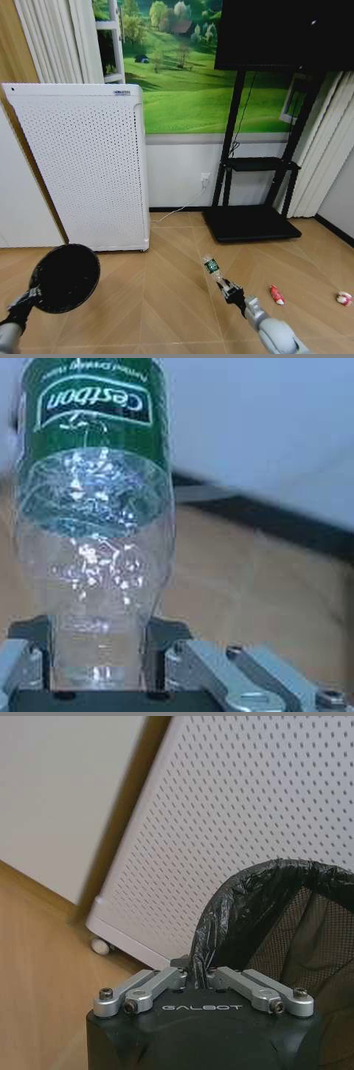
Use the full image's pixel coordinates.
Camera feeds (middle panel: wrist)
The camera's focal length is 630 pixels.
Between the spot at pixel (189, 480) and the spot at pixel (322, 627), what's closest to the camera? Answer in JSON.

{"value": "spot at pixel (322, 627)"}

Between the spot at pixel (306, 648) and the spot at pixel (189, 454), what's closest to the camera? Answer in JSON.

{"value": "spot at pixel (306, 648)"}

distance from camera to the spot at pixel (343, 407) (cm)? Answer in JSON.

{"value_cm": 101.8}

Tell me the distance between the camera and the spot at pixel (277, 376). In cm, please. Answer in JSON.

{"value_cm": 102.5}

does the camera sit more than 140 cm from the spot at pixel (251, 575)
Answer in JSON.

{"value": false}

